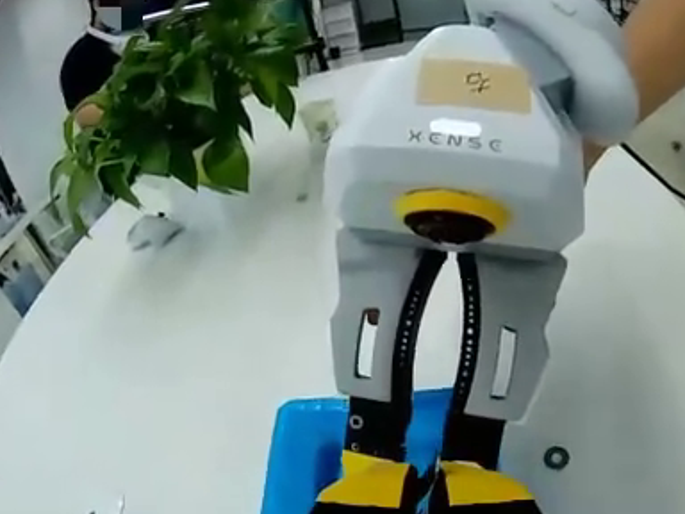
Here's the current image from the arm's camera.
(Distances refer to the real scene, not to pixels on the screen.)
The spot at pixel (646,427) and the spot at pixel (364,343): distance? 19.4 cm
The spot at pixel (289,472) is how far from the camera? 18.6 cm
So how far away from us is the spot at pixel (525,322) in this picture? 11.9 cm
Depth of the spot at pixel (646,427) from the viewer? 16.0 cm
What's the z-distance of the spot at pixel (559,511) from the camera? 14.8 cm
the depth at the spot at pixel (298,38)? 45.0 cm
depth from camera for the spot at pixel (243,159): 42.5 cm
